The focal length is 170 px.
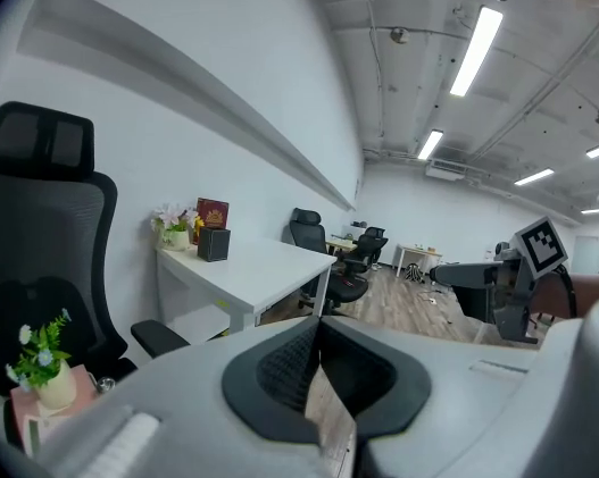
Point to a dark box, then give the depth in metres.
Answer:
(214, 244), 0.599 metres

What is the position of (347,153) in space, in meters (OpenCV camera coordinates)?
(0.793, -1.459, 2.648)

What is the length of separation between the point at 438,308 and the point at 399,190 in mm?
3546

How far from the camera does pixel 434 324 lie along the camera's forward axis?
167.8 cm

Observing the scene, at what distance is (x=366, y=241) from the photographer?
234.6 centimetres

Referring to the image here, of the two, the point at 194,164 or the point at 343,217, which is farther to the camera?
the point at 343,217

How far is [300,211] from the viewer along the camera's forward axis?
5.682 ft

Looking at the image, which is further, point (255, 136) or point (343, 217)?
point (343, 217)

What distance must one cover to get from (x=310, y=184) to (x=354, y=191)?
2327mm

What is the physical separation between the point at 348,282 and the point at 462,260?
467.0 centimetres

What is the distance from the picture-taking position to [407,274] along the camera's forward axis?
3681mm

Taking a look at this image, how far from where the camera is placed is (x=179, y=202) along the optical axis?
70.5 cm

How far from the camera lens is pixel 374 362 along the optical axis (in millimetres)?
61

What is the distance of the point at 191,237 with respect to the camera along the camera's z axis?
2.506ft

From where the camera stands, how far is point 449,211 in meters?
3.83

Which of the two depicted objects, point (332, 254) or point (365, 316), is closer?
point (365, 316)

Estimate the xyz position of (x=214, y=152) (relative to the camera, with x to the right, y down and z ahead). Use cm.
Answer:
(-45.2, -44.4, 79.8)

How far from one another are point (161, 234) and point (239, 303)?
0.41 m
